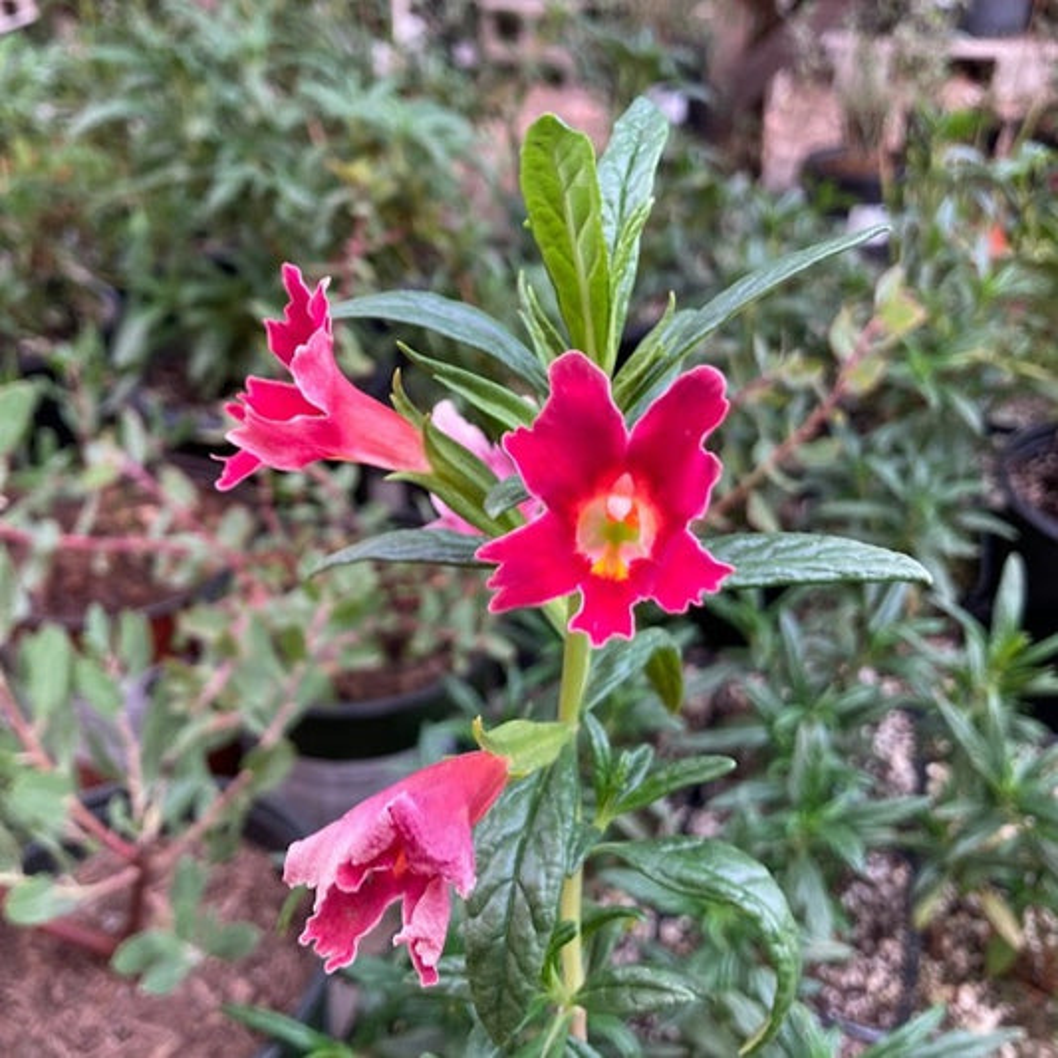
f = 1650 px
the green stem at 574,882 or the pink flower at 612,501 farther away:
the green stem
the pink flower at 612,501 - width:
3.8 centimeters
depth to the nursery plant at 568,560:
24.7 centimeters
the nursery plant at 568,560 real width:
11.4 centimeters
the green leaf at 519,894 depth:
26.2 centimeters
